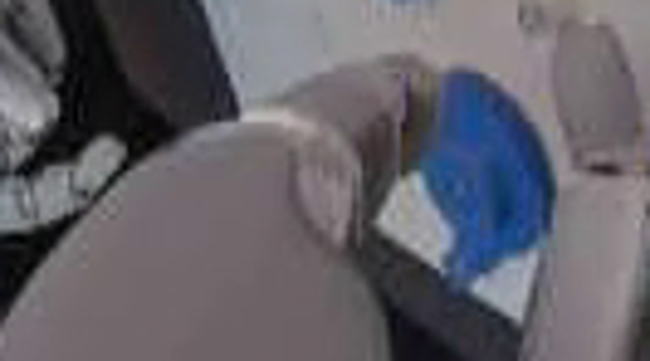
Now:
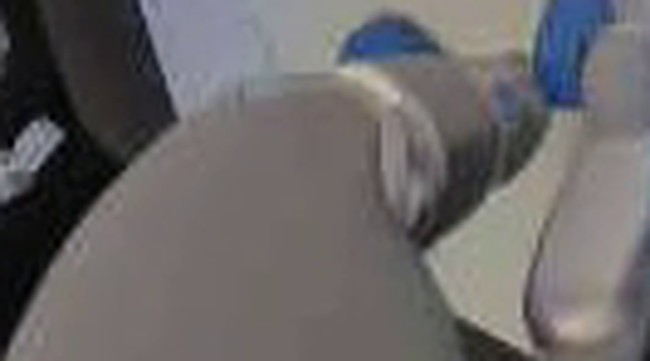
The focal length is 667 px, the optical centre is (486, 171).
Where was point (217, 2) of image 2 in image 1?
[286, 21]
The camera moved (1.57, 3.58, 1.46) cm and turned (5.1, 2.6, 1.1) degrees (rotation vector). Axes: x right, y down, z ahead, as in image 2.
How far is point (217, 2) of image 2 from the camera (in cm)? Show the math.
Match in image 1: (286, 21)
Lens distortion: too large to triangulate
Estimated depth: about 29.9 cm
